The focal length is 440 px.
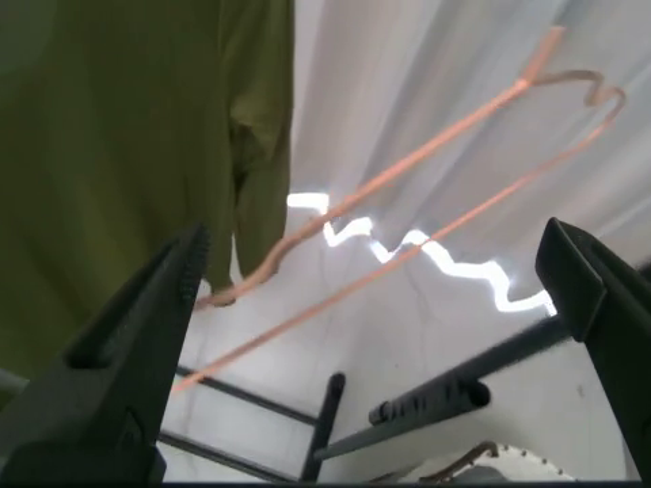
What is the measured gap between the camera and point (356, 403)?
3.628ft

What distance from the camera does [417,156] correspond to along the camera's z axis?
1.005 meters

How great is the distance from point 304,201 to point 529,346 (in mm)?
1043

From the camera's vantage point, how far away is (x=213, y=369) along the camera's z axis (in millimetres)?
1057

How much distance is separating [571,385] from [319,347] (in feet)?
2.510

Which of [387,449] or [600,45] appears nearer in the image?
[600,45]

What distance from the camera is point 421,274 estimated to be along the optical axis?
1330mm

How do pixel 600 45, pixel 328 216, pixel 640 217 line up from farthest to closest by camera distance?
pixel 328 216
pixel 640 217
pixel 600 45

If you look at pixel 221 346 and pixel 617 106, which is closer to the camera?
pixel 617 106

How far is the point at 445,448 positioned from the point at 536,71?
89.4 centimetres

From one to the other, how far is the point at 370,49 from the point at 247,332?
724 millimetres

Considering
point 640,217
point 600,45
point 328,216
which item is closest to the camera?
point 600,45

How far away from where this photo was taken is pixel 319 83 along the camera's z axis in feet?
3.225

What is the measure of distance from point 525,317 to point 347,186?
697 millimetres

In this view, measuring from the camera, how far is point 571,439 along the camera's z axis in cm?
118.5

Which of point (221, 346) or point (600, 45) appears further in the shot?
point (221, 346)

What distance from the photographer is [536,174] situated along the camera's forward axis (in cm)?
96.3

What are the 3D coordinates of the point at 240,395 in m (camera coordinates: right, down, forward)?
(-0.200, 0.357, 1.049)

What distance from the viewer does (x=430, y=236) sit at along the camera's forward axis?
1294 millimetres

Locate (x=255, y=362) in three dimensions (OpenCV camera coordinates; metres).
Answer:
(-0.173, 0.294, 1.100)

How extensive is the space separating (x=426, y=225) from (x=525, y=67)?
54.1 cm

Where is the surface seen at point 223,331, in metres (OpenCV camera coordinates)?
(-0.256, 0.219, 1.116)

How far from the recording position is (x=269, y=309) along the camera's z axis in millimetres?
1169
